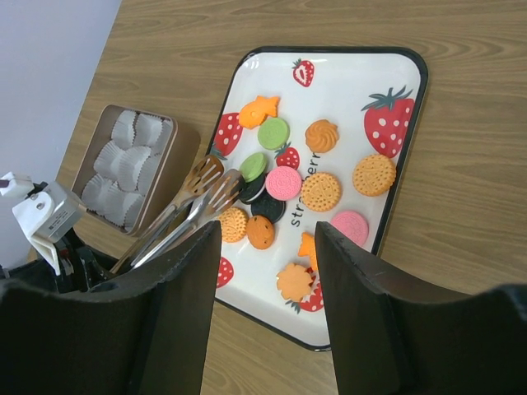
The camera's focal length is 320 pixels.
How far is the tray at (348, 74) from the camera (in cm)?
39.8
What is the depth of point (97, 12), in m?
0.689
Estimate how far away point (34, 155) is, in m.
0.661
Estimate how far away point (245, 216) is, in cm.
42.1
